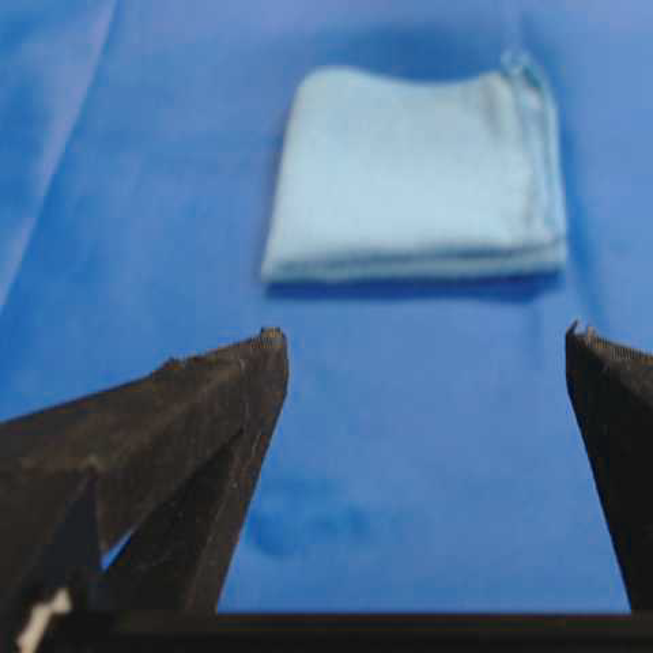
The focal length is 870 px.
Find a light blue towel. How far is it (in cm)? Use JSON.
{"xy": [415, 176], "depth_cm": 44.3}
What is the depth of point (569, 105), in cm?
50.2
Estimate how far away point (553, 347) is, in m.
0.393
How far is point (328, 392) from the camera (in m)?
0.383
